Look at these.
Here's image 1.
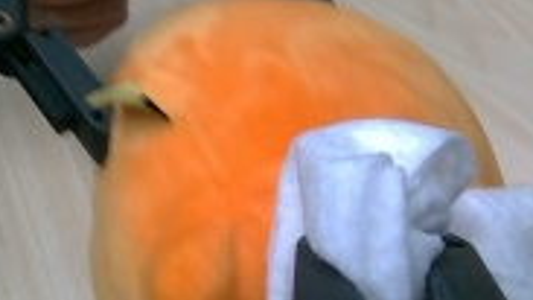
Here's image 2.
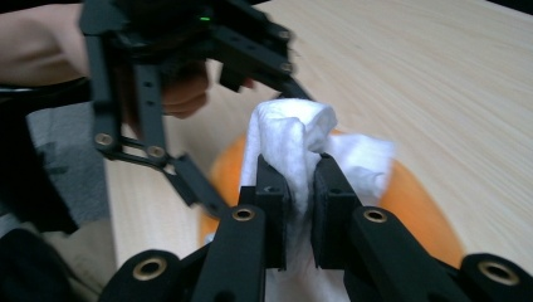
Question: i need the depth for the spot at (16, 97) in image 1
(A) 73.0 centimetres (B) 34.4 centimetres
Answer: (B) 34.4 centimetres

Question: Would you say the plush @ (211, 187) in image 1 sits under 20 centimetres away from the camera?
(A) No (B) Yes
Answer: (B) Yes

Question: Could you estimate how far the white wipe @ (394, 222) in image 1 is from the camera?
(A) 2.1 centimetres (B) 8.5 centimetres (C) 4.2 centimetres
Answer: (B) 8.5 centimetres

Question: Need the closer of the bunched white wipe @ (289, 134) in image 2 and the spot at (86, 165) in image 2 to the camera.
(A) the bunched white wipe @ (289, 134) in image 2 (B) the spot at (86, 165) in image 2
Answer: (A) the bunched white wipe @ (289, 134) in image 2

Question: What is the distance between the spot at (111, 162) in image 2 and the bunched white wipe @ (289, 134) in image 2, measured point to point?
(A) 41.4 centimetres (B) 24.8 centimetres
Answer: (B) 24.8 centimetres

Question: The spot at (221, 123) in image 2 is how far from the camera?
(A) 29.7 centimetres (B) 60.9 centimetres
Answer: (A) 29.7 centimetres

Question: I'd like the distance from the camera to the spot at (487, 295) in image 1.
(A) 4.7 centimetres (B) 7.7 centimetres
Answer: (B) 7.7 centimetres

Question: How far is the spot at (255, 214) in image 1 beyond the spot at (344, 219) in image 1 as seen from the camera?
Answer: 2.2 centimetres.

